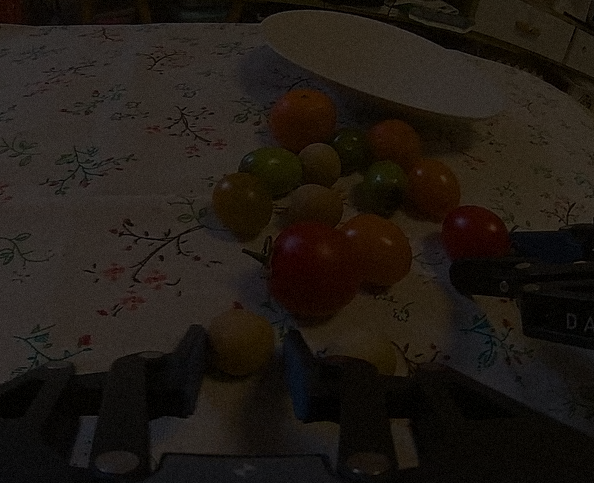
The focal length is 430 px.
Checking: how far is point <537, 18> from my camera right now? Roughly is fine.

118 cm

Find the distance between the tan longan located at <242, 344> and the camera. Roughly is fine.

15 cm

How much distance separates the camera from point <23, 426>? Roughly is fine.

6 cm

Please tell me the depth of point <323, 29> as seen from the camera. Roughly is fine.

38 cm

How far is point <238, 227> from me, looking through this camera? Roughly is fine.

21 cm

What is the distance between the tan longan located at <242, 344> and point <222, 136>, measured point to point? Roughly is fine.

17 cm

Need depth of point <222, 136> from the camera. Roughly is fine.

27 cm

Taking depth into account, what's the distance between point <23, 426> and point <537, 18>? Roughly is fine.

166 cm

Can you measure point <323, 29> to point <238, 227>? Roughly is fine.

27 cm

